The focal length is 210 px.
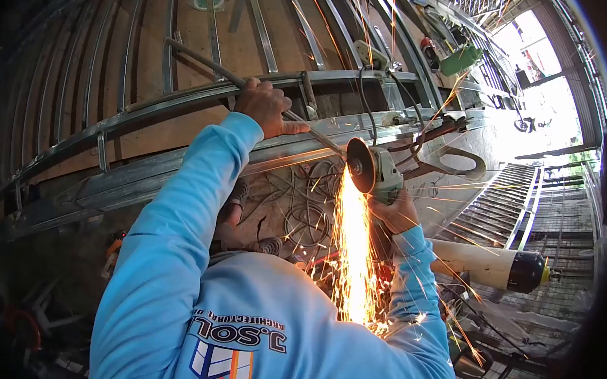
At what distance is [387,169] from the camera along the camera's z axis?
0.368m

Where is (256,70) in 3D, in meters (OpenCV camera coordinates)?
(-0.119, -0.305, 0.482)

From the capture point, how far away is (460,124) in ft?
1.477

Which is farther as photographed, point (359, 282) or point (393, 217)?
point (359, 282)

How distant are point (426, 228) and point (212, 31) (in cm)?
189.2

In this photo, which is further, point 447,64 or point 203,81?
point 447,64

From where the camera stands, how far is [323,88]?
60.7cm

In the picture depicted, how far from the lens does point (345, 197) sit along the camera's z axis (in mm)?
463

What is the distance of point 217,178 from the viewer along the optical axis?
28.8cm

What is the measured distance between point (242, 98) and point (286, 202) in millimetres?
939

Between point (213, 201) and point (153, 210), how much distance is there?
90 mm

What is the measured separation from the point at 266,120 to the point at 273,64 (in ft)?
0.577

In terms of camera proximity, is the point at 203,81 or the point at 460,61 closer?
the point at 203,81

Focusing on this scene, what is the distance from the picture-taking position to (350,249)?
1.725ft

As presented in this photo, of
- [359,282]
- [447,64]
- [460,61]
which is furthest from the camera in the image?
[447,64]

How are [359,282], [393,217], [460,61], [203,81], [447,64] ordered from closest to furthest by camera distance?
[393,217] < [203,81] < [359,282] < [460,61] < [447,64]

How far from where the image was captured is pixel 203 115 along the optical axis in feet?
1.441

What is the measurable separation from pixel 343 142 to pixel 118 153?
1.806 ft

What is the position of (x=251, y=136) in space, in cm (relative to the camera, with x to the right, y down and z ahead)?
(-8.7, -8.9, 34.4)

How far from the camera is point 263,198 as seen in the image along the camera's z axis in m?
1.210

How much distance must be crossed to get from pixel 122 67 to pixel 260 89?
0.352 m

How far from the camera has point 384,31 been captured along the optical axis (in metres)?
0.624

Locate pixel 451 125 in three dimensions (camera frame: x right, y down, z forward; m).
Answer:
(0.417, -0.168, 0.474)
